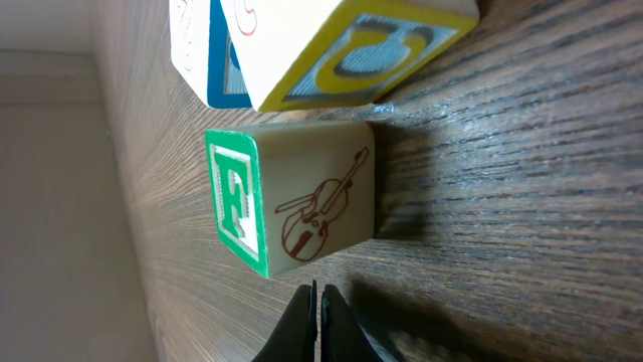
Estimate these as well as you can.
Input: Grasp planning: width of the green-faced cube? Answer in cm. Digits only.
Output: 4
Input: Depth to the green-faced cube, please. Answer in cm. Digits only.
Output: 7
